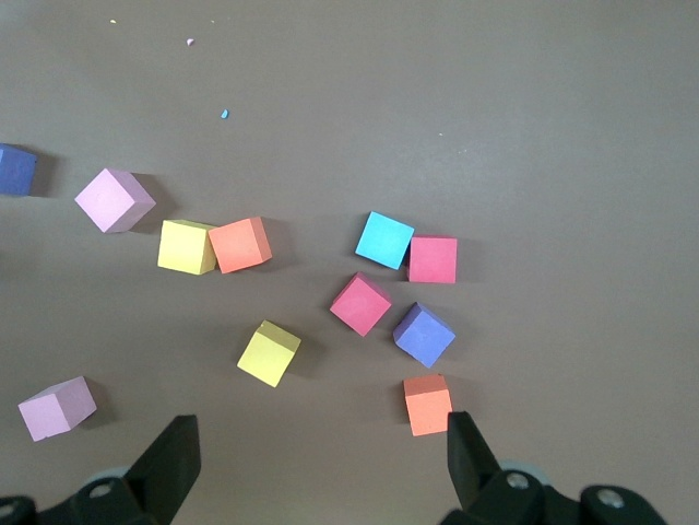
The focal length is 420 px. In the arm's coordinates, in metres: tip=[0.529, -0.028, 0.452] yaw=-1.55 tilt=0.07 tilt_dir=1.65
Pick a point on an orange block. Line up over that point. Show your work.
Orange block: pixel (241, 245)
Where the gripper would land: (364, 267)
Gap right in the picture ≈ -0.160 m
Gap up in the picture ≈ 0.038 m
Picture right, in the arm's axes = (cos(yaw), sin(yaw)) = (cos(-1.55), sin(-1.55)) = (0.021, -1.000)
Picture up, in the arm's axes = (-sin(yaw), cos(yaw)) = (1.000, 0.021)
Move = gap right · picture right + gap up · picture up = -0.160 · (0.021, -1.000) + 0.038 · (1.000, 0.021) = (0.035, 0.161) m
Target = tip + move = (0.529, -0.028) + (0.035, 0.161) = (0.564, 0.133) m
Distance to move = √(0.035² + 0.161²) = 0.165 m
Already lined up (within 0.02 m)? 0.165 ≥ 0.02, so no
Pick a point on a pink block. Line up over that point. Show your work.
Pink block: pixel (360, 305)
Where the gripper would land: (364, 267)
Gap right in the picture ≈ -0.004 m
Gap up in the picture ≈ -0.043 m
Picture right, in the arm's axes = (cos(yaw), sin(yaw)) = (cos(-1.55), sin(-1.55)) = (0.021, -1.000)
Picture up, in the arm's axes = (-sin(yaw), cos(yaw)) = (1.000, 0.021)
Move = gap right · picture right + gap up · picture up = -0.004 · (0.021, -1.000) + (-0.043) · (1.000, 0.021) = (-0.043, 0.003) m
Target = tip + move = (0.529, -0.028) + (-0.043, 0.003) = (0.486, -0.025) m
Distance to move = √((-0.043)² + 0.003²) = 0.043 m
Already lined up (within 0.02 m)? 0.043 ≥ 0.02, so no
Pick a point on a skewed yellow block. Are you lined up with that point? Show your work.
Skewed yellow block: pixel (270, 350)
Where the gripper would land: (364, 267)
Gap right in the picture ≈ -0.128 m
Gap up in the picture ≈ -0.106 m
Picture right, in the arm's axes = (cos(yaw), sin(yaw)) = (cos(-1.55), sin(-1.55)) = (0.021, -1.000)
Picture up, in the arm's axes = (-sin(yaw), cos(yaw)) = (1.000, 0.021)
Move = gap right · picture right + gap up · picture up = -0.128 · (0.021, -1.000) + (-0.106) · (1.000, 0.021) = (-0.109, 0.126) m
Target = tip + move = (0.529, -0.028) + (-0.109, 0.126) = (0.420, 0.098) m
Distance to move = √((-0.109)² + 0.126²) = 0.167 m
Lined up (within 0.02 m)? 0.167 ≥ 0.02, so no
